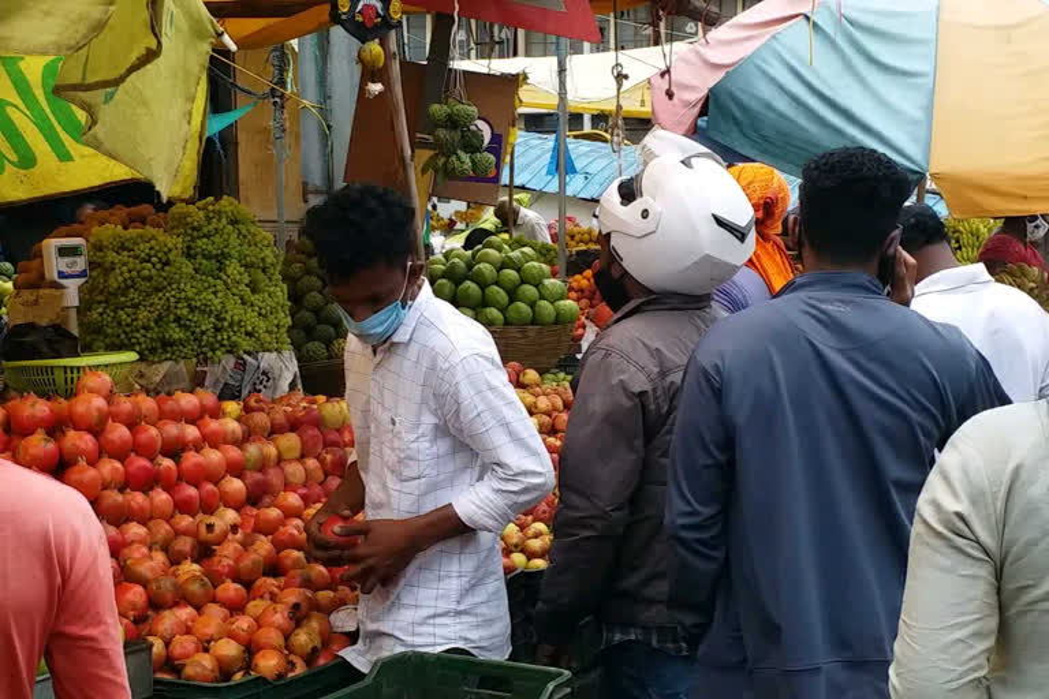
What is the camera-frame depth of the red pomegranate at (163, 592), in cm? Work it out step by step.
Edge pixels: (146, 592), (180, 592)
True span across the line of sight ≈ 9.5 cm
Apparent span = 180 - 146 = 34 px
Focal length ≈ 1100 px
Distance from the camera = focal length · true span / apparent span = 1100 · 9.5 / 34 = 307.4 cm
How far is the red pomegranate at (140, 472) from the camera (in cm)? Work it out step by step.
Edge pixels: (140, 456), (140, 491)
True span across the line of sight ≈ 11.3 cm
Apparent span = 491 - 456 = 35 px
Distance from the camera = focal length · true span / apparent span = 1100 · 11.3 / 35 = 355.1 cm
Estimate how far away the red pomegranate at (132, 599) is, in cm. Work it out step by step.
Edge pixels: (133, 583), (133, 621)
True span across the line of sight ≈ 10.6 cm
Apparent span = 621 - 583 = 38 px
Distance from the camera = focal length · true span / apparent span = 1100 · 10.6 / 38 = 306.8 cm
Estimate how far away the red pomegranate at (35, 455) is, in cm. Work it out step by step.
Edge pixels: (15, 452), (60, 452)
True span across the line of sight ≈ 13.6 cm
Apparent span = 60 - 15 = 45 px
Distance from the camera = focal length · true span / apparent span = 1100 · 13.6 / 45 = 332.4 cm
